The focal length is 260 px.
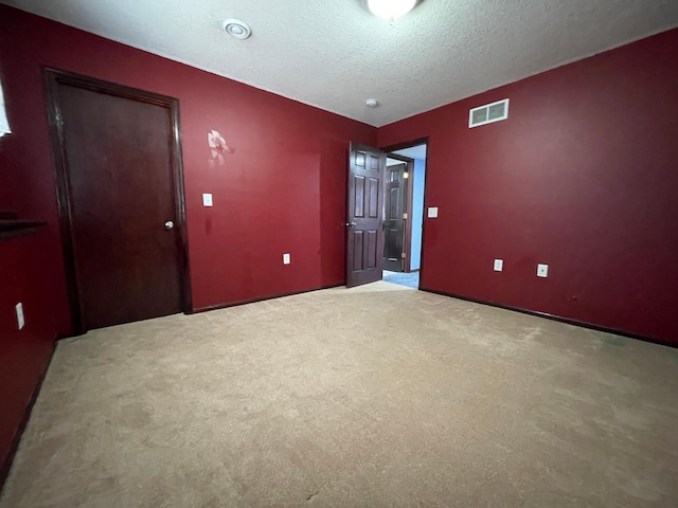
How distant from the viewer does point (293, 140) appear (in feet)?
10.4

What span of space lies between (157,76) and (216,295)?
2086 millimetres

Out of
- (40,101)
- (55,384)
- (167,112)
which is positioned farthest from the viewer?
(167,112)

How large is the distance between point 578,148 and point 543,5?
121 centimetres

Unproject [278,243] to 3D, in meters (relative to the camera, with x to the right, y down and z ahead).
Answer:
(-0.74, -0.12, 3.16)

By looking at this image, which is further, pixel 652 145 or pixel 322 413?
pixel 652 145

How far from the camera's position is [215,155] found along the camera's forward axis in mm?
2631

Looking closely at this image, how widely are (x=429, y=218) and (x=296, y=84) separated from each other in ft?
7.32

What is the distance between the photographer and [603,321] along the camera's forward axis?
7.43 feet

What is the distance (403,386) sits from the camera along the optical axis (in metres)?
1.49

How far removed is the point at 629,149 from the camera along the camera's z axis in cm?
210

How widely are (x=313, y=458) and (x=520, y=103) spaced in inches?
134

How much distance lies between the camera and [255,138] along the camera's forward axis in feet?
9.41

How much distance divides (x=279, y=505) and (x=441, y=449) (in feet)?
2.18

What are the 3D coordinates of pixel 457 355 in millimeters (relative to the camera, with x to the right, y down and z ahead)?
(837, 717, 1840)

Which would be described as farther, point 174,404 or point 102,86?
point 102,86

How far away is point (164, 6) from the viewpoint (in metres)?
1.76

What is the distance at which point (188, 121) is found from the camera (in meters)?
2.47

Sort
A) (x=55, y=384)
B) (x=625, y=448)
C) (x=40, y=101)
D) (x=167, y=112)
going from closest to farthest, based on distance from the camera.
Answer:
(x=625, y=448), (x=55, y=384), (x=40, y=101), (x=167, y=112)

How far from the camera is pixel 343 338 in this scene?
2.11m

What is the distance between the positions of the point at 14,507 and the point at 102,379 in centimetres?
78

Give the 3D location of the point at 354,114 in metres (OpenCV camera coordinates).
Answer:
(0.21, -1.92, 3.57)

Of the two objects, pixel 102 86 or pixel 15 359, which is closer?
pixel 15 359
